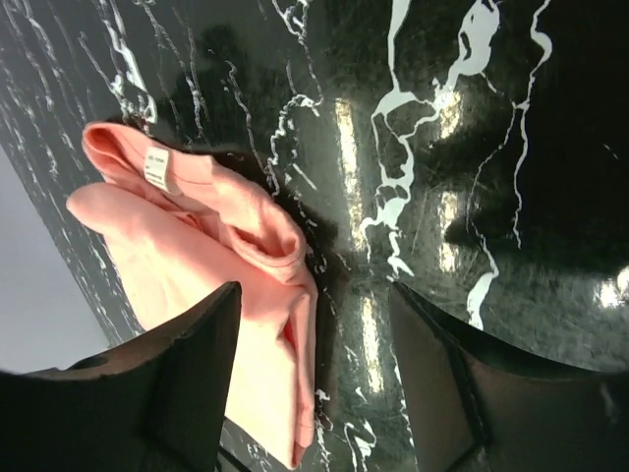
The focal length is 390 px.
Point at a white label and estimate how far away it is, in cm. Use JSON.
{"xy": [155, 162], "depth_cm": 26.1}
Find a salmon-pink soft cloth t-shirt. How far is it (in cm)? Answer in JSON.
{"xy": [198, 235], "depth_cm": 24.7}
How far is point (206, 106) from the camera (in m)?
0.215
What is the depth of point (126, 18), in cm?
22.6
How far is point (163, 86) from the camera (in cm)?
23.2
